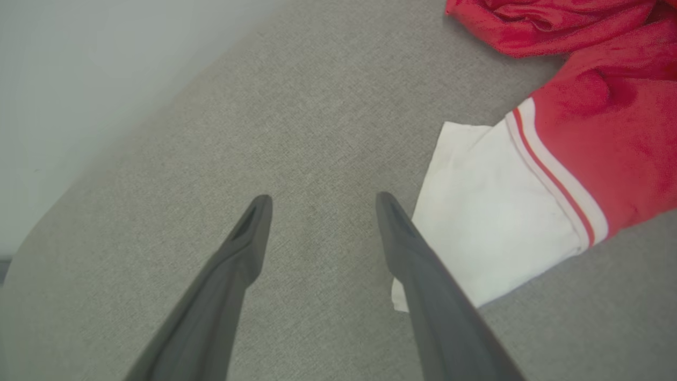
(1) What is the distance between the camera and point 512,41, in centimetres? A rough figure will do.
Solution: The distance from the camera to point 512,41 is 19 cm.
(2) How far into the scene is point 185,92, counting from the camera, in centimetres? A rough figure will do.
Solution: From the viewpoint of this photo, point 185,92 is 30 cm away.
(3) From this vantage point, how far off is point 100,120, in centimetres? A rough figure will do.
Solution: From the lens, point 100,120 is about 43 cm away.
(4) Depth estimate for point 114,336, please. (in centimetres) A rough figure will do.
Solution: The distance between the lens and point 114,336 is 22 cm.
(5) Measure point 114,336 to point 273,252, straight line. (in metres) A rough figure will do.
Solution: The distance separating point 114,336 and point 273,252 is roughly 0.17 m.
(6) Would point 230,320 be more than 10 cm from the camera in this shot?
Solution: no
